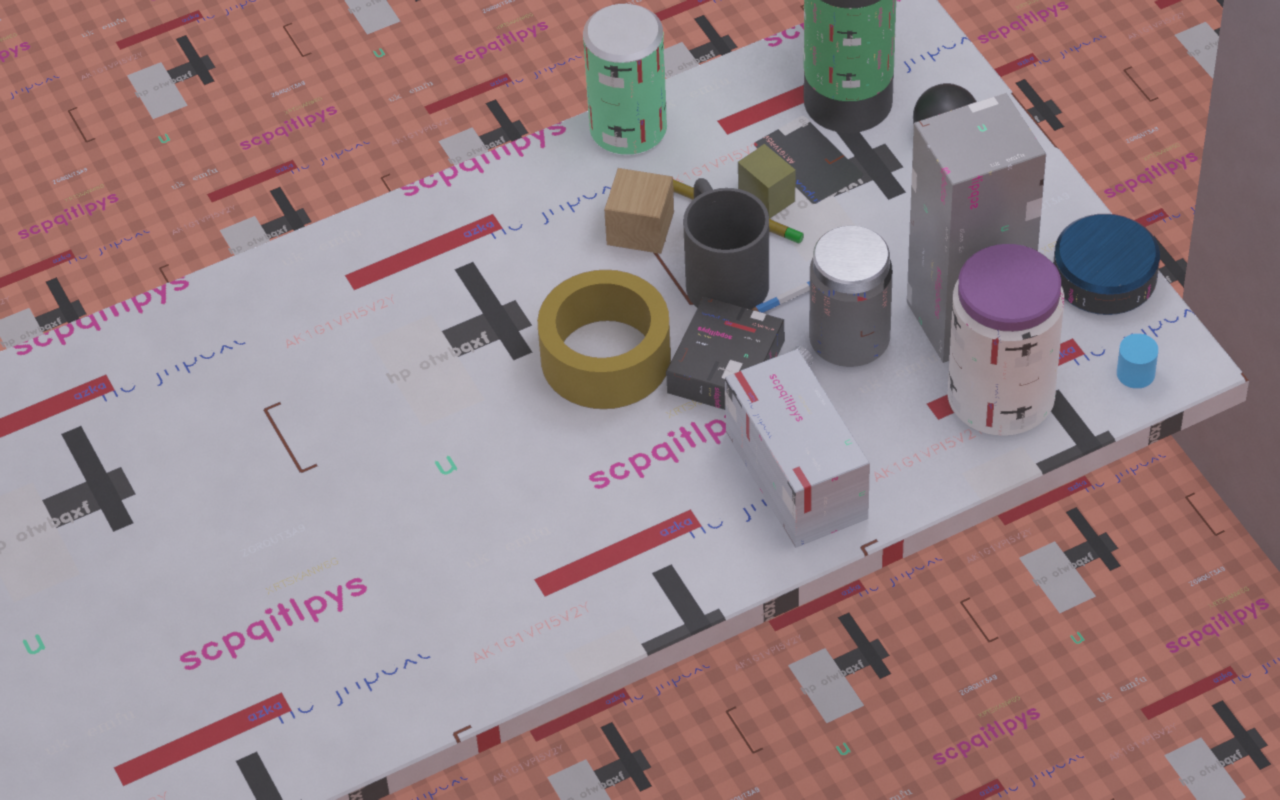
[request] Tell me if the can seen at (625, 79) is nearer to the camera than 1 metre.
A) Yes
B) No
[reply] B
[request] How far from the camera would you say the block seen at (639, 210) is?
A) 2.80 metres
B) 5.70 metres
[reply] A
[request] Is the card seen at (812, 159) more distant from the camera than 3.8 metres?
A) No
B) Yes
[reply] A
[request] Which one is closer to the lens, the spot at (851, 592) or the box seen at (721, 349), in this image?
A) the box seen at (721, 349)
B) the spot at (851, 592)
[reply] A
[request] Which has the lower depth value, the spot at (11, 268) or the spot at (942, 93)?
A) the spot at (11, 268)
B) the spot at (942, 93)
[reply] B
